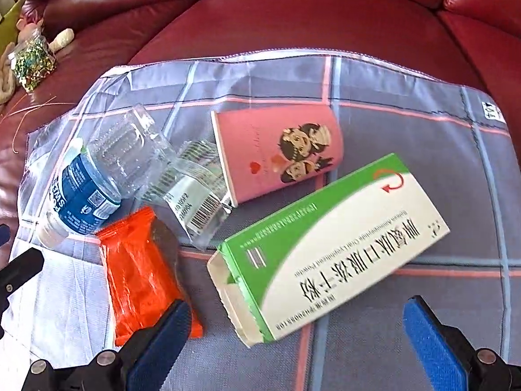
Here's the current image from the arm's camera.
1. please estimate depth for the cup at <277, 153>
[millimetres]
In this image, the depth of the cup at <277, 153> is roughly 172 mm.
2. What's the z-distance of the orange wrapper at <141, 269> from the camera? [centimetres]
The camera is separated from the orange wrapper at <141, 269> by 17.3 cm.
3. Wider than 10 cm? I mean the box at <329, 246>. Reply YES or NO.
NO.
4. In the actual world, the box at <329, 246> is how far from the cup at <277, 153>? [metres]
distance from the box at <329, 246> to the cup at <277, 153> is roughly 0.068 m
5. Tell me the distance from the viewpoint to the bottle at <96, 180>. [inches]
In camera coordinates, the bottle at <96, 180> has a depth of 6.9 in.
